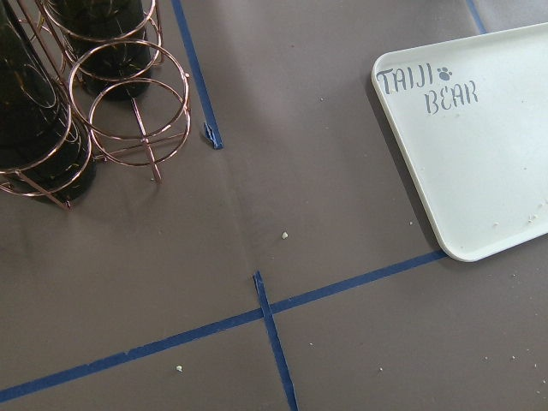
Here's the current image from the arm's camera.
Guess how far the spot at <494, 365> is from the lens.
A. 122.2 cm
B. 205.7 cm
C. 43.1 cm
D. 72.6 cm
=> C
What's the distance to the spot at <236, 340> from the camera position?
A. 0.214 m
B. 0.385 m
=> B
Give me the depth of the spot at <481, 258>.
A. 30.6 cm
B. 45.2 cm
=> B
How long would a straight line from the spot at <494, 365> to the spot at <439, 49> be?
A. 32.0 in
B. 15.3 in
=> B
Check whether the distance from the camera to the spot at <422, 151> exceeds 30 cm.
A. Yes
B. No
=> A
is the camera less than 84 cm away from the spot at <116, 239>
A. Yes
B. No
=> A
